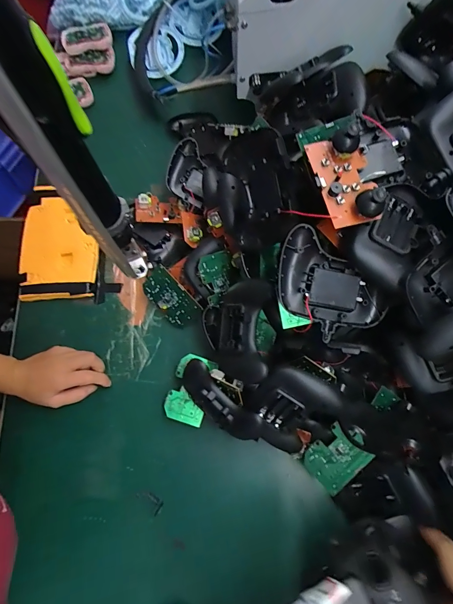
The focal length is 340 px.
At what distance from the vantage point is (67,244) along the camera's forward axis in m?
0.542

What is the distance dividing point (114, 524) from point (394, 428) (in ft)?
1.277

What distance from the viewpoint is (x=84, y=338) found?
0.530 metres

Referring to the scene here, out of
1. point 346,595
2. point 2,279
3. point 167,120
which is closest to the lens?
point 346,595

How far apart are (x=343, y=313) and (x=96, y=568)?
47.4 cm

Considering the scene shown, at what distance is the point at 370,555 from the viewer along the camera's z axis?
14.62 inches

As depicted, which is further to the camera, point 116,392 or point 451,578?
point 116,392

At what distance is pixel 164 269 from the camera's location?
1.652 feet

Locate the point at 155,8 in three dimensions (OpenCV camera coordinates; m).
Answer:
(-0.140, -0.583, 0.673)

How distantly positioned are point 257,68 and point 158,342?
44.3 centimetres

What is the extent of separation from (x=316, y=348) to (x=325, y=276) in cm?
8.8

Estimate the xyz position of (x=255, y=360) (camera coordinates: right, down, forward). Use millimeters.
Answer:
(33, 65, 381)

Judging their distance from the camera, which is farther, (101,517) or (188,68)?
(188,68)

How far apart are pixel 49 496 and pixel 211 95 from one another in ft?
2.254

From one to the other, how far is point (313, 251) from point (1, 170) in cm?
79.2

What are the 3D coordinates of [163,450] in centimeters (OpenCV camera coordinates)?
(-9.0, 21.2, 48.5)

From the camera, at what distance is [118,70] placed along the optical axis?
0.664 meters

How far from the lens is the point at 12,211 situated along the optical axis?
0.836 meters

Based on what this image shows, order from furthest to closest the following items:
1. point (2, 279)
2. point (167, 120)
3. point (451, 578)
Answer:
point (2, 279) > point (167, 120) > point (451, 578)

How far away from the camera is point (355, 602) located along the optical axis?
0.870ft

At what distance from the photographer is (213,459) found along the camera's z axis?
484 mm

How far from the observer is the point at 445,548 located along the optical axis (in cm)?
34.2

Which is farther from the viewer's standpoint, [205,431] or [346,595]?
[205,431]
